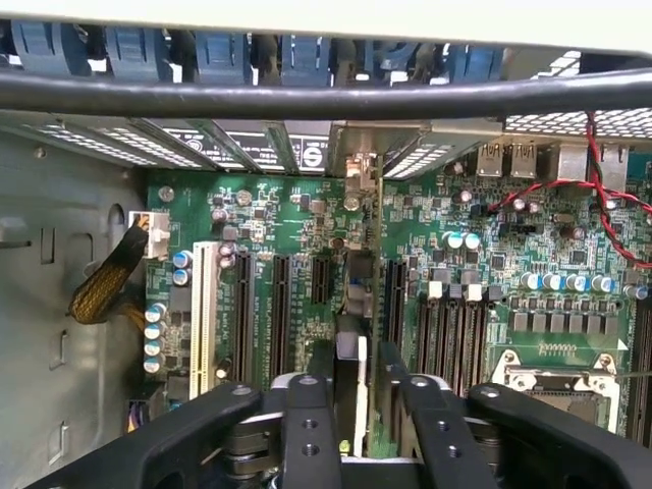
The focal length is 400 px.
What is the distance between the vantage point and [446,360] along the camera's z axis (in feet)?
0.723

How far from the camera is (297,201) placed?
8.55 inches

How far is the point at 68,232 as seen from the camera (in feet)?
0.531

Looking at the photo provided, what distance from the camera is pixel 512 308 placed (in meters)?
0.223

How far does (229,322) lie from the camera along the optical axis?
0.718 ft

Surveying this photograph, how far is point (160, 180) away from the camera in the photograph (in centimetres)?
21.5

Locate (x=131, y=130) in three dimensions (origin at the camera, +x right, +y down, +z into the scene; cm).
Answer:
(-5.9, -3.6, 12.2)

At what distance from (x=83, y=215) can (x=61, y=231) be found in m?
0.015

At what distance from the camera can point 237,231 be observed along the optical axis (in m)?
0.217

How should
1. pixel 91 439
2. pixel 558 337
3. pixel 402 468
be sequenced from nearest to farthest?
pixel 402 468, pixel 91 439, pixel 558 337

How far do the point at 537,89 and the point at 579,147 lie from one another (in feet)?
0.457

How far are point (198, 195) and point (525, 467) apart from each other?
187mm

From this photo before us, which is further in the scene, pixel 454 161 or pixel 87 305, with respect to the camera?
pixel 454 161

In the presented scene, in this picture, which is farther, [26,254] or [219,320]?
[219,320]

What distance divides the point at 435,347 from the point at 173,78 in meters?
0.183

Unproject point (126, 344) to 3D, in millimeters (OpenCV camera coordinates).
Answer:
(-106, 51, 212)

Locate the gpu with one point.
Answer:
[351, 377]

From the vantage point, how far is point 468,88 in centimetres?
7.9
